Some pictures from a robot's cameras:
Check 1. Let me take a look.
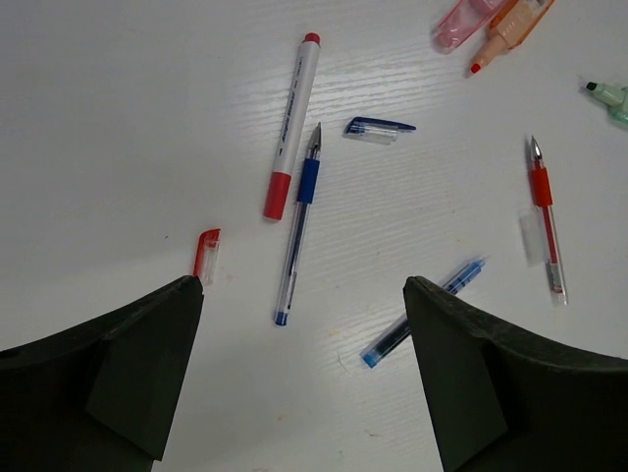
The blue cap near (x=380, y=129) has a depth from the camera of 10.3 inches.
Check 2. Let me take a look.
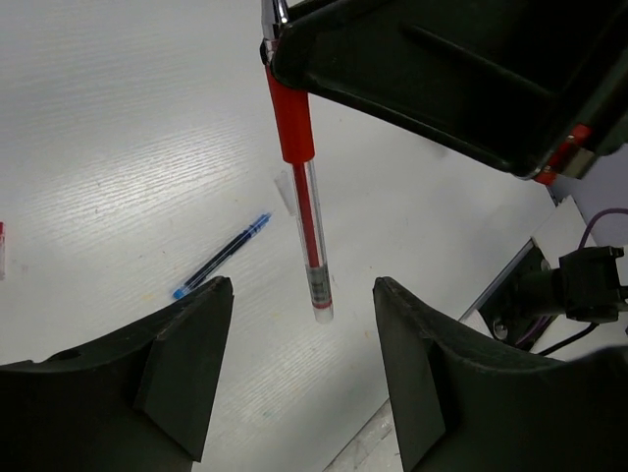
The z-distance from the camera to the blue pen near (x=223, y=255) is 13.2 inches.
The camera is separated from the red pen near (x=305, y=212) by 5.2 inches.
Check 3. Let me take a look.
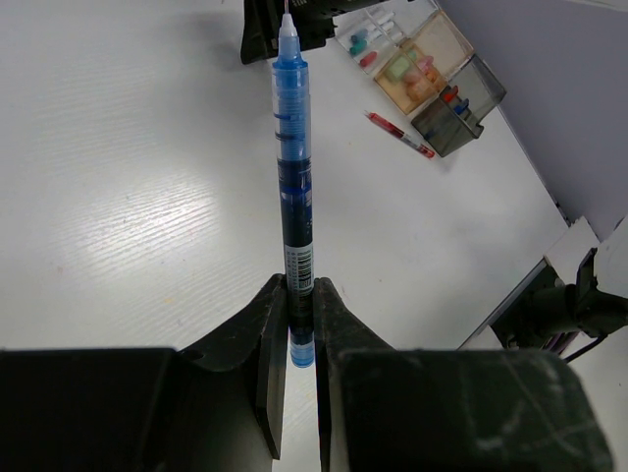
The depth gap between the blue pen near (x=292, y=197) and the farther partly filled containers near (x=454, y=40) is 18.7 inches.
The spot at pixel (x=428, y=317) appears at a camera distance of 17.8 inches.
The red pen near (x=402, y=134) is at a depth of 20.9 inches.
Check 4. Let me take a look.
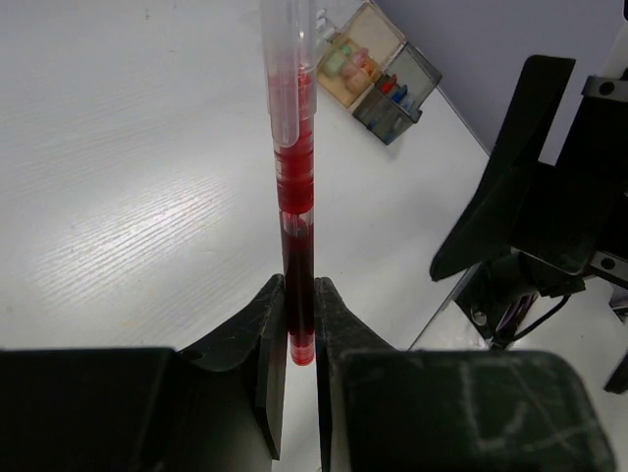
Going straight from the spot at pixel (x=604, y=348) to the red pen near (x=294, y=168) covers 31.6 inches.
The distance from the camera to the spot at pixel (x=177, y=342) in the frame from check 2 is 3.6 inches.
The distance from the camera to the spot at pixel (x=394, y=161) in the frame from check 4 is 22.7 inches.
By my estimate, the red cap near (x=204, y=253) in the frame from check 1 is 9.8 inches from the camera.
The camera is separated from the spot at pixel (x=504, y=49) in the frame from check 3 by 27.9 inches.
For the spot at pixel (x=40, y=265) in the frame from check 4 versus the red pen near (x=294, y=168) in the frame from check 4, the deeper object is the spot at pixel (x=40, y=265) in the frame from check 4.
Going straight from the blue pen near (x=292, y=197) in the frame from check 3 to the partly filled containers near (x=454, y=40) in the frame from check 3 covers 23.5 inches.
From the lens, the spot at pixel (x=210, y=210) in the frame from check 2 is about 13.5 inches away.
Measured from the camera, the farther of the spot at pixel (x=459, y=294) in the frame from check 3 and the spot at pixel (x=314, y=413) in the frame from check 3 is the spot at pixel (x=459, y=294) in the frame from check 3.
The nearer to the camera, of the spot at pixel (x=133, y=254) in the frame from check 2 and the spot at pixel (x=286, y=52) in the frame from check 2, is the spot at pixel (x=286, y=52) in the frame from check 2.
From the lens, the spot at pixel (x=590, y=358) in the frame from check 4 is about 25.2 inches away.
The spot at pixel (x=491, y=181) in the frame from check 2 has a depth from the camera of 23.7 inches.
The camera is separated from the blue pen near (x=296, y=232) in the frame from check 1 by 10.1 inches.
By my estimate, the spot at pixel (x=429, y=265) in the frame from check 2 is 18.8 inches from the camera.
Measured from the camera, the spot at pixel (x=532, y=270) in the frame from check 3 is 23.3 inches away.
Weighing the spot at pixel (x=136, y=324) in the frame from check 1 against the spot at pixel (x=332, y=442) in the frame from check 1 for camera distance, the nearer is the spot at pixel (x=136, y=324) in the frame from check 1.
